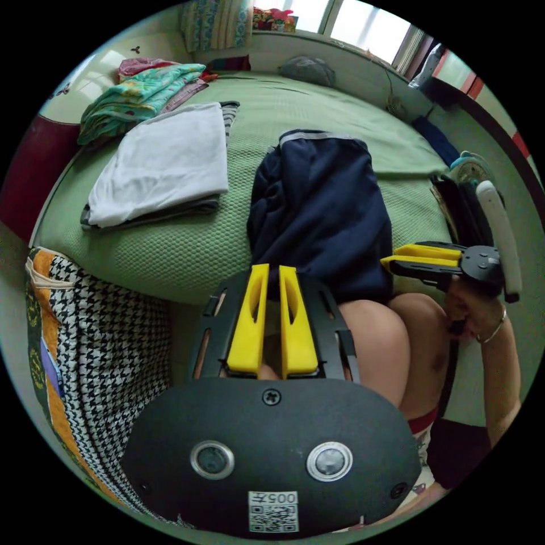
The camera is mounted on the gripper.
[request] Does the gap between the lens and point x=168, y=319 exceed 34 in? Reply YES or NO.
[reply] NO
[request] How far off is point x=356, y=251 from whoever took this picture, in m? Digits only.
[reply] 0.209
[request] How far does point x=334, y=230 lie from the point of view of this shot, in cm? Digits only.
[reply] 21.6
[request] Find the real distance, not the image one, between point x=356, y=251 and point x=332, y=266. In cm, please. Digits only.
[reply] 4.5
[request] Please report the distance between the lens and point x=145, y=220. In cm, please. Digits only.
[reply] 19.8
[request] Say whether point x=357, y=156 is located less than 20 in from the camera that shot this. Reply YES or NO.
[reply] YES
